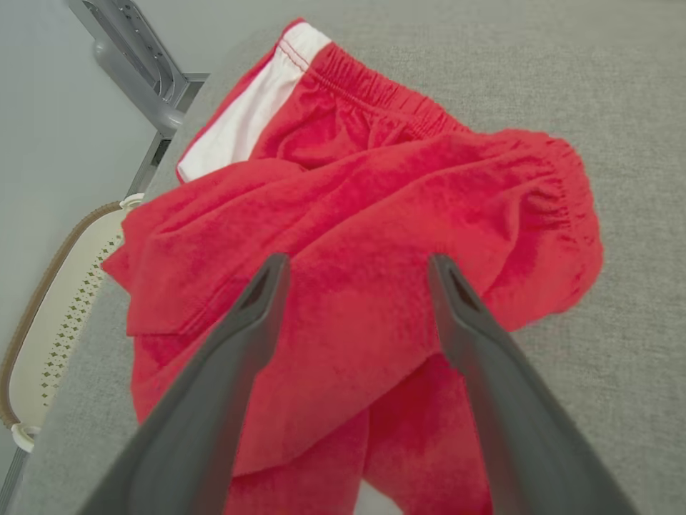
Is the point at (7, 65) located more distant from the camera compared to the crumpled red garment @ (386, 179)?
Yes.
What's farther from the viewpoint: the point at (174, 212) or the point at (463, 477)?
The point at (174, 212).
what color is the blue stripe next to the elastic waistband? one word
White
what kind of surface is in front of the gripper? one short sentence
It's a flat surface covered in grey fabric.
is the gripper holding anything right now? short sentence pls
No, its jaws are open and don't appear to be gripping anything.
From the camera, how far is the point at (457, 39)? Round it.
Approx. 23 centimeters.
